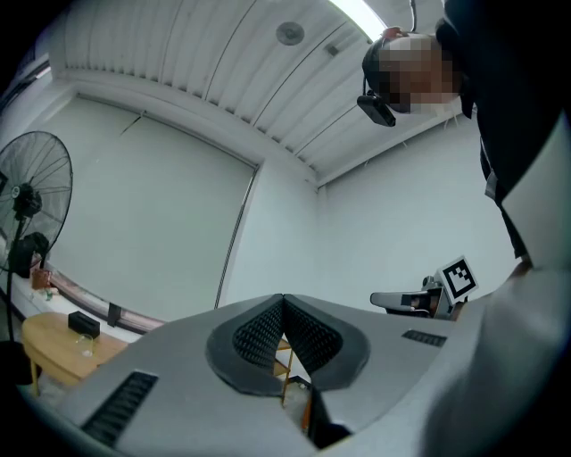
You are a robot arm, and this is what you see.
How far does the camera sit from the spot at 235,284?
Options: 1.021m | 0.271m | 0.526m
1.021m
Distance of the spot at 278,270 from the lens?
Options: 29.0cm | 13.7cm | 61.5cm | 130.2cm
130.2cm
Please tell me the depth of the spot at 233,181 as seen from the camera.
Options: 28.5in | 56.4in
56.4in
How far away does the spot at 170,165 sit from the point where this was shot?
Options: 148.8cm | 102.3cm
102.3cm
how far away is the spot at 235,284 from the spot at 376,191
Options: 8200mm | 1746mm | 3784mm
1746mm
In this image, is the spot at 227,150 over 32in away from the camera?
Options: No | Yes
Yes
